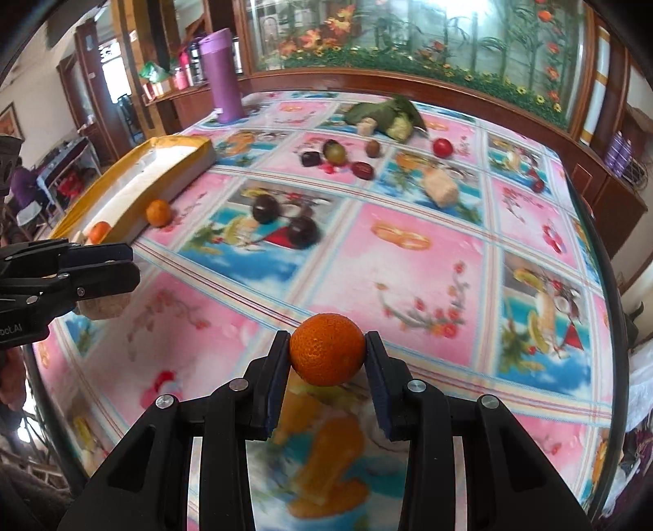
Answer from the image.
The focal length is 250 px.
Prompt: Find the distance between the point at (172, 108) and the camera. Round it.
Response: Close to 59 in.

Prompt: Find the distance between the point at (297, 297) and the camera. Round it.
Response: Close to 7 in.

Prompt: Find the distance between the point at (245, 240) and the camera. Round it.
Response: Close to 9 in.

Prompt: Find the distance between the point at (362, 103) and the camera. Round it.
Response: Close to 14 in.

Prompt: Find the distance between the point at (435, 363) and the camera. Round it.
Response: Close to 6 in.

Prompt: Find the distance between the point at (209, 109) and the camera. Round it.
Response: Close to 47 in.

